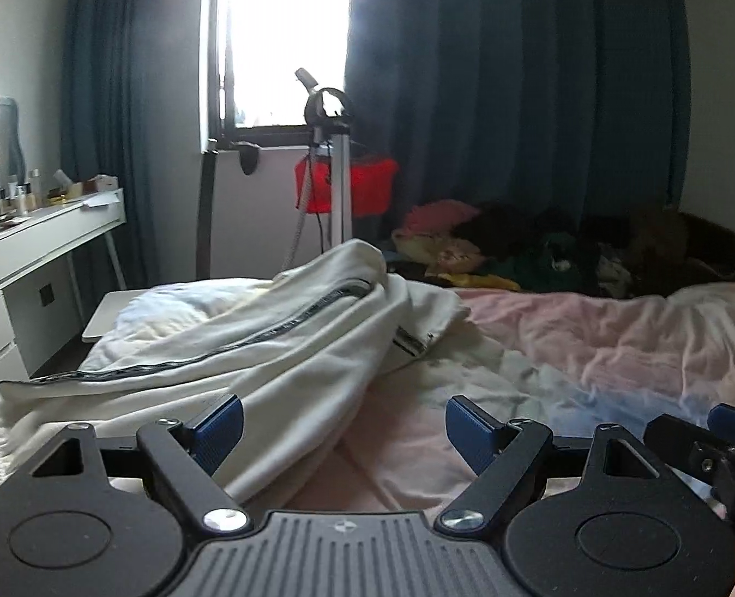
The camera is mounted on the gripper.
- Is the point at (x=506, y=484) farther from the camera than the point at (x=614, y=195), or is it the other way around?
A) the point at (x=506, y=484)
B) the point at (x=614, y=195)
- B)
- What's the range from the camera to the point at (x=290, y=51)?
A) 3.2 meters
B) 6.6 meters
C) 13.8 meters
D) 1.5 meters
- D)
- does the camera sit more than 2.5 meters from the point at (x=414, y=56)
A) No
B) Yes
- A)
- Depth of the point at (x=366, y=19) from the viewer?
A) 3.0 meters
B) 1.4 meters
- B)
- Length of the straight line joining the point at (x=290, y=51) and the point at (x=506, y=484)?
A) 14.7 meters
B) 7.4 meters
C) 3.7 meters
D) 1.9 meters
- D)
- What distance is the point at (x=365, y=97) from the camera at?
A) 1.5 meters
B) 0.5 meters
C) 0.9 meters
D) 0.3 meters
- A)
